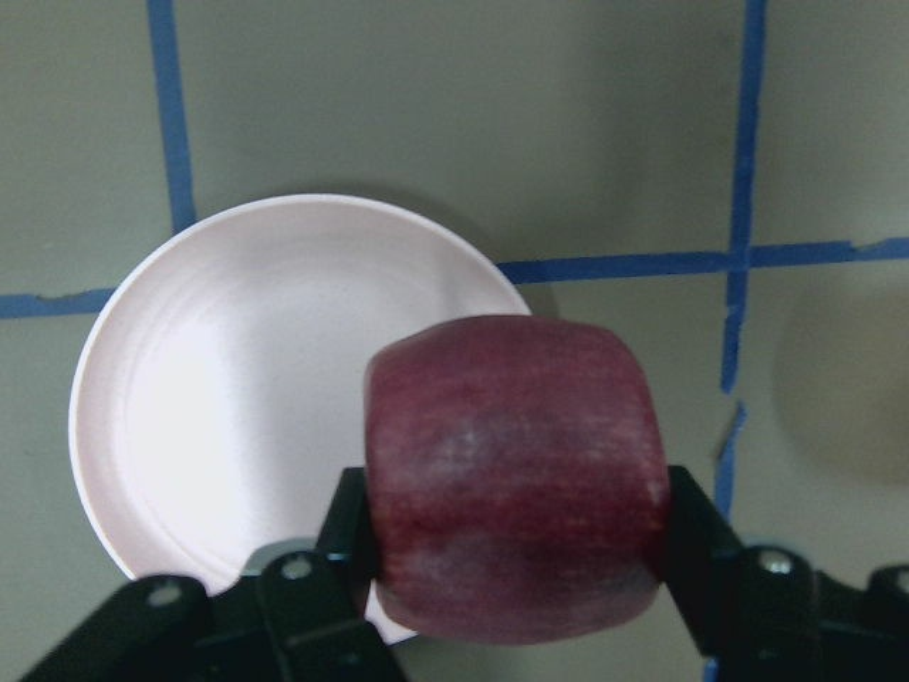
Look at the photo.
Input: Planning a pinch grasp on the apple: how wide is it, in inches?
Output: 2.4 inches
